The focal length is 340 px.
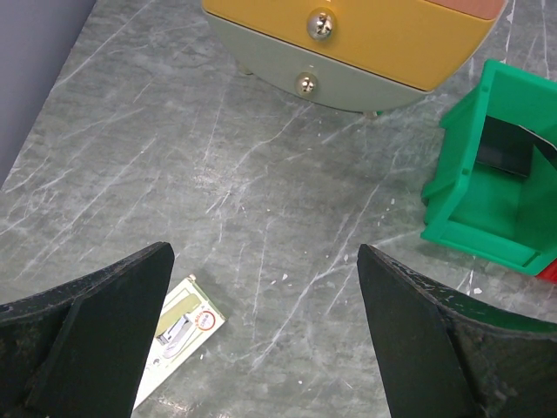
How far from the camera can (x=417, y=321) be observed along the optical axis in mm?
98

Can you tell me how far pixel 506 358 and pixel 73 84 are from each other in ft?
1.500

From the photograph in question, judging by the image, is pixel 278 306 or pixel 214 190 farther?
pixel 214 190

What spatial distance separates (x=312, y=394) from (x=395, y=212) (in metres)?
0.204

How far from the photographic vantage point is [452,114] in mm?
369

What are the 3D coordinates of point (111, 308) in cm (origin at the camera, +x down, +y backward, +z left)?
(2.8, -9.8, 4.8)

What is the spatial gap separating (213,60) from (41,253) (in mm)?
282

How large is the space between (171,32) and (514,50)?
429mm

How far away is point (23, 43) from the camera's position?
35.4 cm

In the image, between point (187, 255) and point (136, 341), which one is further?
point (187, 255)

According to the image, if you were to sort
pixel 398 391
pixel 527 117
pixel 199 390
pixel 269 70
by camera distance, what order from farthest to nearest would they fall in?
pixel 527 117
pixel 269 70
pixel 199 390
pixel 398 391

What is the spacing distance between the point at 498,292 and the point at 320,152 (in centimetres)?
24.2

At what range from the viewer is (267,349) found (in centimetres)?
33.4

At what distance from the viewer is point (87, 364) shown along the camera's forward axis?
0.086 meters

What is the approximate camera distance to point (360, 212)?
37.1cm

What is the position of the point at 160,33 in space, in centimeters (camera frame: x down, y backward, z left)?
(-21.3, -40.5, 14.0)

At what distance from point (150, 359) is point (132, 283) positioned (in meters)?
0.219

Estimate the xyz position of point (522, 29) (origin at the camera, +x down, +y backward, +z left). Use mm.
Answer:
(-235, -437, -317)

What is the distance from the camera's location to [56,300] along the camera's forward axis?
83mm

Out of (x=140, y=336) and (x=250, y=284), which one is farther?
(x=250, y=284)

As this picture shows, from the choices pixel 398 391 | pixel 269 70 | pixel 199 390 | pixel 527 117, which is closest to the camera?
pixel 398 391

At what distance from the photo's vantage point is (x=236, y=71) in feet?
1.310

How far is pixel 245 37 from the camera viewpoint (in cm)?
30.9
